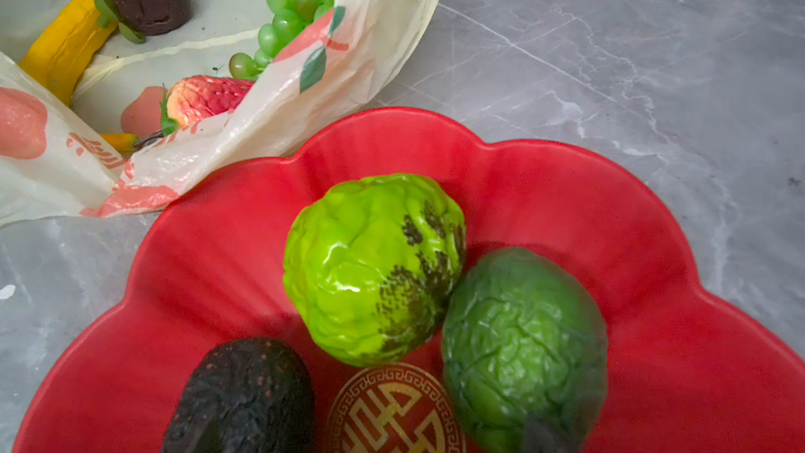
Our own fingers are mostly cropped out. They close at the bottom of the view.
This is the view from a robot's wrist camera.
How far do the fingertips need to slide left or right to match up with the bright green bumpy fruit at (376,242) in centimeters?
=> right by 0.5 cm
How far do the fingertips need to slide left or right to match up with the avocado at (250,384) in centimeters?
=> left by 4.0 cm
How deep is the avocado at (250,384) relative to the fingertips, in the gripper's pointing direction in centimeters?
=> 3.3 cm
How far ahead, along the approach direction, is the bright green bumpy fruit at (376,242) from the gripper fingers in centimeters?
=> 4.3 cm
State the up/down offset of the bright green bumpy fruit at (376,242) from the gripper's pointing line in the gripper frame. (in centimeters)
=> up by 2.9 cm
